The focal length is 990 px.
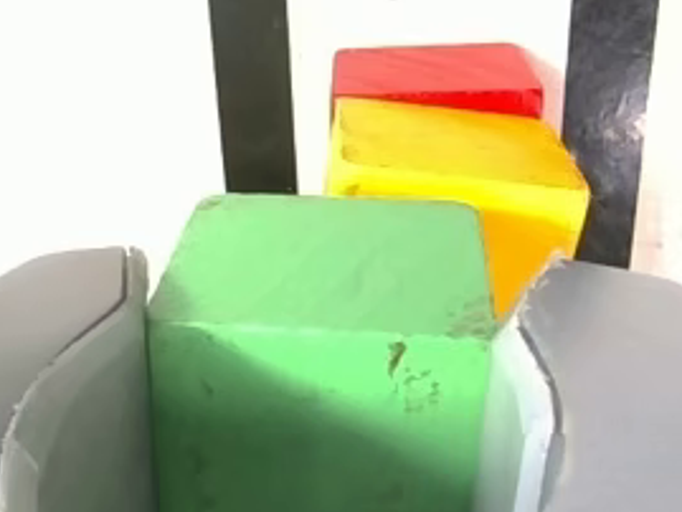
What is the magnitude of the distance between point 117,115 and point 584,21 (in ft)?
0.352

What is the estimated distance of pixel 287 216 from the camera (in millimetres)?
129

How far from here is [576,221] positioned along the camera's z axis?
0.553 feet

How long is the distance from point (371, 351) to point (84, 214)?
0.530 feet

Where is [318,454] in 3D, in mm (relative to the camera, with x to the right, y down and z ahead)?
(-3, 22, 111)

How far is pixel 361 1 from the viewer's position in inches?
9.11

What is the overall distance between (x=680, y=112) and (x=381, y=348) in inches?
6.24

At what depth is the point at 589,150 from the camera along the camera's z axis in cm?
24.6

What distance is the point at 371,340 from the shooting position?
0.349 feet

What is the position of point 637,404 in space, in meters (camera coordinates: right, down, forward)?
(0.024, 0.012, 0.085)

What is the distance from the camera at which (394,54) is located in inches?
8.92

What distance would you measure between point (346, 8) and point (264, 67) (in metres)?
0.022

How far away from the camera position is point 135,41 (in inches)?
9.22

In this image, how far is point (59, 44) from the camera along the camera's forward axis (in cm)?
23.4

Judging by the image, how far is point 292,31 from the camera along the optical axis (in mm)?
234

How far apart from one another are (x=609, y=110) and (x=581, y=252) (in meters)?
0.035

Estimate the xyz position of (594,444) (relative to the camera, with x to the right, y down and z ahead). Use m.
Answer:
(0.019, 0.015, 0.081)
